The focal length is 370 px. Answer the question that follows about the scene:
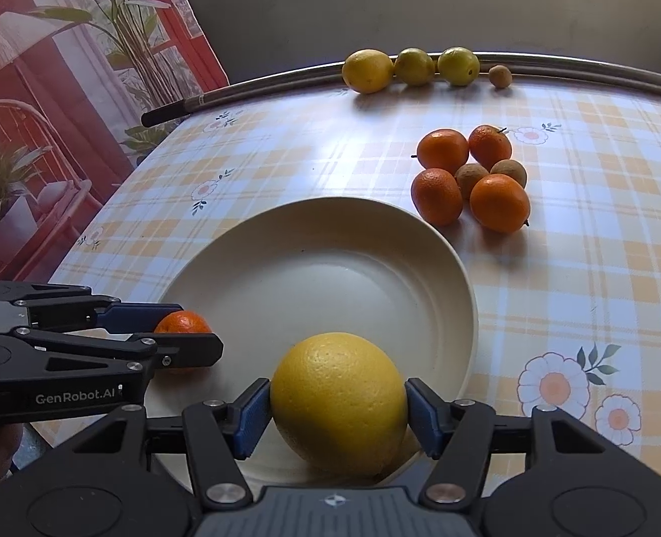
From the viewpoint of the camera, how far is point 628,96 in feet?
0.952

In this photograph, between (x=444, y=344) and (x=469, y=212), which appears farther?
(x=469, y=212)

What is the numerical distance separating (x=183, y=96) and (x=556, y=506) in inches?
41.51

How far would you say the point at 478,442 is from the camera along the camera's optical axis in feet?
0.231

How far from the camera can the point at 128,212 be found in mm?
402

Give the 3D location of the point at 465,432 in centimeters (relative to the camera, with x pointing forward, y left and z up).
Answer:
(7.5, -3.1, -3.7)

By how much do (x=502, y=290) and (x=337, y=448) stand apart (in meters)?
0.141

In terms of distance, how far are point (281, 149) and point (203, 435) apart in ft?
1.128

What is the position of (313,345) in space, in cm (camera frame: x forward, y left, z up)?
(11.8, 0.5, -2.5)

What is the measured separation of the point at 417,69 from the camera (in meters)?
0.373

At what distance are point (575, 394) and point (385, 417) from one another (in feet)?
0.363

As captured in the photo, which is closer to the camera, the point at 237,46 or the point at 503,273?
the point at 503,273

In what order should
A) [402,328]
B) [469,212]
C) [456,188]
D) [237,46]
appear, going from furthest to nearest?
[237,46] > [469,212] > [456,188] > [402,328]

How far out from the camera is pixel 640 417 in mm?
124

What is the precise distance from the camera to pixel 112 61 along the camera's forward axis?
674 mm

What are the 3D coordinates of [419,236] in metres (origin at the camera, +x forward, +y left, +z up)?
(0.209, -0.051, 0.018)

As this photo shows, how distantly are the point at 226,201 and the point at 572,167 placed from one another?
0.305 meters

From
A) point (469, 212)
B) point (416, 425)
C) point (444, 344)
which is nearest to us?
point (416, 425)

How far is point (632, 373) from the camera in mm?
139

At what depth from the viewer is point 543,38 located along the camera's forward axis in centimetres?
100.4

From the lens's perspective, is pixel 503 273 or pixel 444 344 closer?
pixel 444 344

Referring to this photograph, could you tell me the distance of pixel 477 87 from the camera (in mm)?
361

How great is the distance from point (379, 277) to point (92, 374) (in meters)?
0.164
